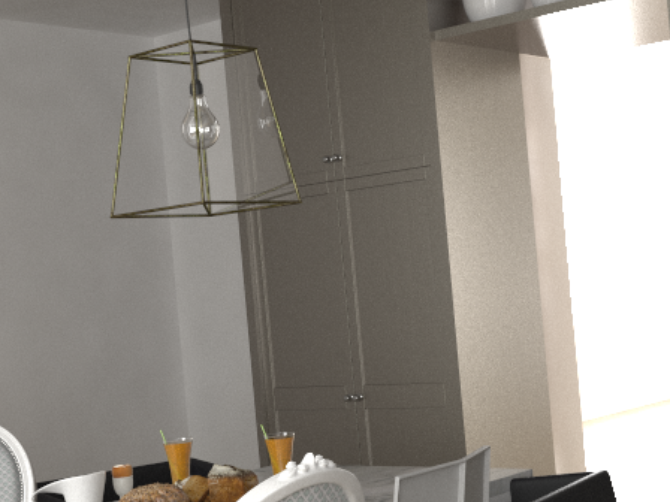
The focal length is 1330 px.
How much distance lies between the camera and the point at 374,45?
499 centimetres

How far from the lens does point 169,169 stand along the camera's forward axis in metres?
6.52

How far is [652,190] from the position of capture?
1029 cm

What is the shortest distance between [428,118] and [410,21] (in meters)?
0.37

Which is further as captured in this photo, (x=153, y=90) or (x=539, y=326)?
(x=153, y=90)

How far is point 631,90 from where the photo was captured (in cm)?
1016

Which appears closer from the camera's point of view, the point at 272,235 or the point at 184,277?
the point at 272,235

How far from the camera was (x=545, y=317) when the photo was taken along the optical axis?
5.30 metres

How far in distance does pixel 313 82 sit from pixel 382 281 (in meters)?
0.84

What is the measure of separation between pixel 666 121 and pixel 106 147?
18.7 feet

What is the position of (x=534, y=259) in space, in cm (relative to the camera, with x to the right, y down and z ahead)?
(79, 3, 517)

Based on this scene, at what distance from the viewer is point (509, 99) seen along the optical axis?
5.13 meters

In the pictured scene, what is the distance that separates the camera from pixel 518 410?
5.00m

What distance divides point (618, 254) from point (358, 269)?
551 cm

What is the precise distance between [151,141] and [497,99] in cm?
207

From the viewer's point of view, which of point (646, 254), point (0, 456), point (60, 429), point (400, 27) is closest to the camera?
point (0, 456)

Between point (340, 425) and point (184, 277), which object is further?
point (184, 277)

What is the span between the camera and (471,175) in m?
4.90

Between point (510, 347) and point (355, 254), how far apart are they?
0.69 metres

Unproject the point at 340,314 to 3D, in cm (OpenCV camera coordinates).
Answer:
(2, 25, 514)

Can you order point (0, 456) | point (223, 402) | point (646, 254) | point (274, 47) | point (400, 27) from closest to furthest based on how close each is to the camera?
point (0, 456)
point (400, 27)
point (274, 47)
point (223, 402)
point (646, 254)

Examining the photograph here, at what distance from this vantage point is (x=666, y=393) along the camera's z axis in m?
10.2

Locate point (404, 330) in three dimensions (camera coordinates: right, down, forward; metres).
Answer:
(0.26, 0.30, 4.94)
